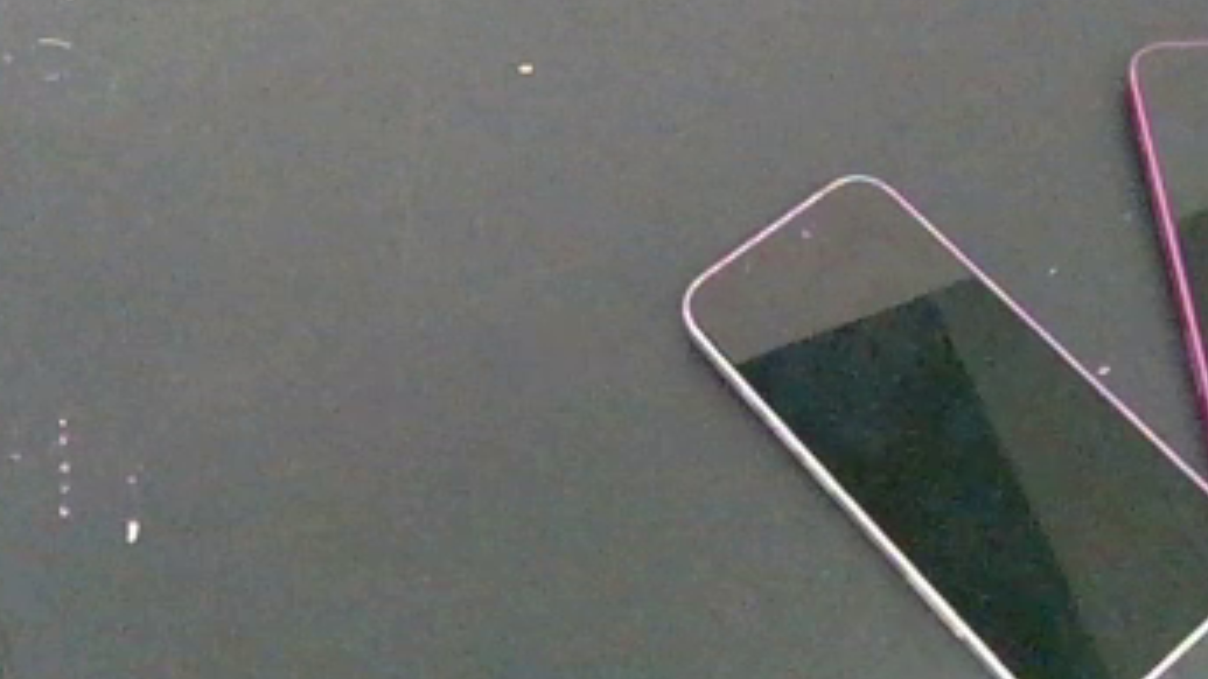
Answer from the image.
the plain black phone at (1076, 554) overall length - 0.149 m
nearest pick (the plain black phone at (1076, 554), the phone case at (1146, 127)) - The plain black phone
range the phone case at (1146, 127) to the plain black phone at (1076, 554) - 0.133 m
